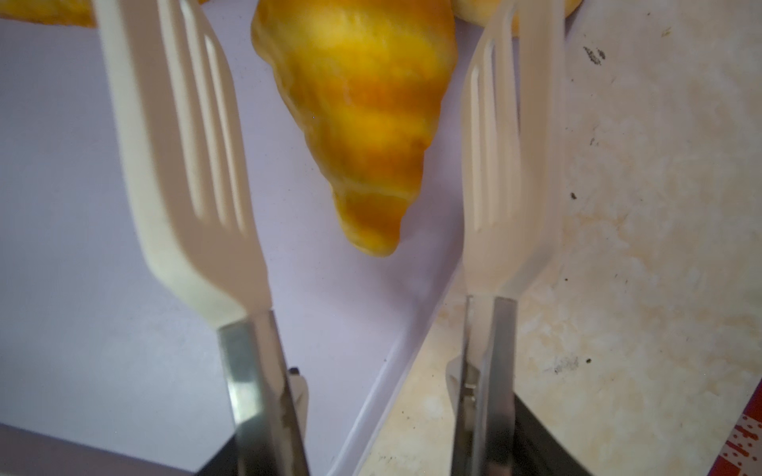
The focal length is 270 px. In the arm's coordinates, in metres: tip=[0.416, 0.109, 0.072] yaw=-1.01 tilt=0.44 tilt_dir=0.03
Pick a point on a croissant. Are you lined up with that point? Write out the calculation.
Croissant: pixel (361, 58)
Where the gripper would land: (360, 322)
Gap right in the picture ≈ -0.006 m
Gap up in the picture ≈ 0.104 m
Picture right, in the arm's axes = (cos(yaw), sin(yaw)) = (cos(-1.01), sin(-1.01)) = (0.532, -0.847)
Picture up, in the arm's axes = (-sin(yaw), cos(yaw)) = (0.847, 0.532)
Move = gap right × picture right + gap up × picture up = -0.006 × (0.532, -0.847) + 0.104 × (0.847, 0.532) = (0.085, 0.060) m
Target = tip + move = (0.416, 0.109) + (0.085, 0.060) = (0.501, 0.169) m
Distance to move = √(0.085² + 0.060²) = 0.104 m
Lined up (within 0.02 m)? 0.104 ≥ 0.02, so no
